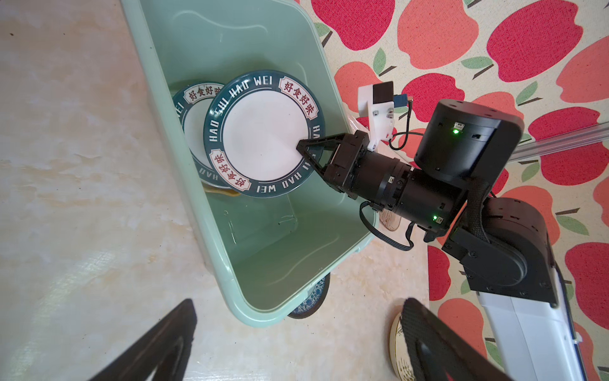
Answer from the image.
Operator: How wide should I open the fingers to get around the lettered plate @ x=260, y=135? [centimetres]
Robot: 13.0
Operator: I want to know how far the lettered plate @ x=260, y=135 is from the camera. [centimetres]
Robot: 31.0
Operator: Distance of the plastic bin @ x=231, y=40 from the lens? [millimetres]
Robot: 338
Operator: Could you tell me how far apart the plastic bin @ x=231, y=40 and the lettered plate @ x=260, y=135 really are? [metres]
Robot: 0.159
